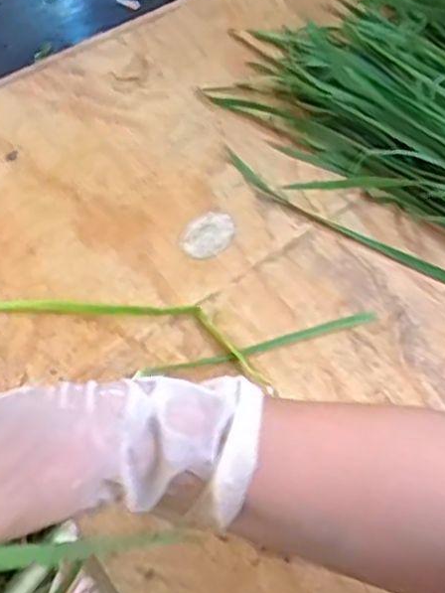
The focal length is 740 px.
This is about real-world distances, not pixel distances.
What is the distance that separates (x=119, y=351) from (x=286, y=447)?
0.218 metres

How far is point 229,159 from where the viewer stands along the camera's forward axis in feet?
1.942

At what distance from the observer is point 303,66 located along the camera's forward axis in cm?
63.6

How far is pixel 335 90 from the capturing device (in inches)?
23.98

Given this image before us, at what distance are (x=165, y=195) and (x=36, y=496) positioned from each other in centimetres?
34.9

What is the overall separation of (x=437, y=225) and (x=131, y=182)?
0.234m

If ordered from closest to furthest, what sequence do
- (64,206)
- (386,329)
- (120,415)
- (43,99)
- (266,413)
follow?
(120,415)
(266,413)
(386,329)
(64,206)
(43,99)

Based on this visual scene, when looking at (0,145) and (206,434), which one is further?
(0,145)

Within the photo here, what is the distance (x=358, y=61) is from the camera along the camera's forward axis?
0.629 meters

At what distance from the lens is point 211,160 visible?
59.0 centimetres

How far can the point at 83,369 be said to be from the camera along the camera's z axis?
1.561ft

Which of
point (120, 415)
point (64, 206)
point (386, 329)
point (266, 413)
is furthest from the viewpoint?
point (64, 206)

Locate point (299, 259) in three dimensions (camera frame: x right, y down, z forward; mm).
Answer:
(55, -27, 535)

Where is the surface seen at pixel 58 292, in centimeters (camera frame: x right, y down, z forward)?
(-11.5, -0.3, 51.4)

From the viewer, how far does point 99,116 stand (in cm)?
61.2

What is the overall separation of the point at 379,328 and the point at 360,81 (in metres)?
0.225

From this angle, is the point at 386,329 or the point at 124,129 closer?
the point at 386,329

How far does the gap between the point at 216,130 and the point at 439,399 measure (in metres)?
0.277

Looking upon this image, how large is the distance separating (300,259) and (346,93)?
16.3 cm

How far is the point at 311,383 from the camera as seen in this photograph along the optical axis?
1.564 ft

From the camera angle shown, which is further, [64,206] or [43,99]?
[43,99]

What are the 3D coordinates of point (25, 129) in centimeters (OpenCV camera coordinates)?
(-16.7, -14.1, 61.1)

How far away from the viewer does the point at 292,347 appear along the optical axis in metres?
0.490
